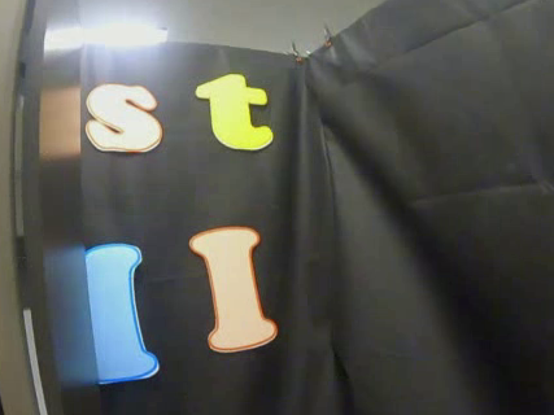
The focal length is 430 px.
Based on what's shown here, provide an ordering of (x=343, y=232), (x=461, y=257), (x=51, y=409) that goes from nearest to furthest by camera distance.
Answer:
1. (x=51, y=409)
2. (x=461, y=257)
3. (x=343, y=232)

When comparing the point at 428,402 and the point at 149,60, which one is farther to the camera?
the point at 149,60

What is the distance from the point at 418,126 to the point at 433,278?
357 mm

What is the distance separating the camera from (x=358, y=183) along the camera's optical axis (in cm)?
103.0

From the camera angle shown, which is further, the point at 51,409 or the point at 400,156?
the point at 400,156

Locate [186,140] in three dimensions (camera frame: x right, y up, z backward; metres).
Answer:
(-0.217, 0.194, -1.005)

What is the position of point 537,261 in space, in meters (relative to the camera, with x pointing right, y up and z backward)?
(0.447, -0.068, -0.595)

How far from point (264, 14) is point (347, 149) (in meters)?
0.668

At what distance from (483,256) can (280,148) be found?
633mm

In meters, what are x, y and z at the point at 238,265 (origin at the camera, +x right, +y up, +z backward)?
(-0.089, -0.150, -0.936)

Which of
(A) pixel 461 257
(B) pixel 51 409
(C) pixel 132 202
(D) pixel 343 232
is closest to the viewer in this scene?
(B) pixel 51 409

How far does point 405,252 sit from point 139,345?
600 millimetres

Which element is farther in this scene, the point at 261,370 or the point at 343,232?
the point at 343,232

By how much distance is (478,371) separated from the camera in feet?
2.226

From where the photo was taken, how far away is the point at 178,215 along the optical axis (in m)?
0.911

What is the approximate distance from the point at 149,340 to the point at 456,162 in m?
0.734

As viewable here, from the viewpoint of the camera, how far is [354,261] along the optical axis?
99.1 cm

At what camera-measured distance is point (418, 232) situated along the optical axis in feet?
2.763

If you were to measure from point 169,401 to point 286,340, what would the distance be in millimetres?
332

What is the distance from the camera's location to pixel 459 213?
74.7 cm

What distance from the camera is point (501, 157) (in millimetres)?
663

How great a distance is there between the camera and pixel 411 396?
2.577 ft

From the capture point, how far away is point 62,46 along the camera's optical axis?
42.8cm
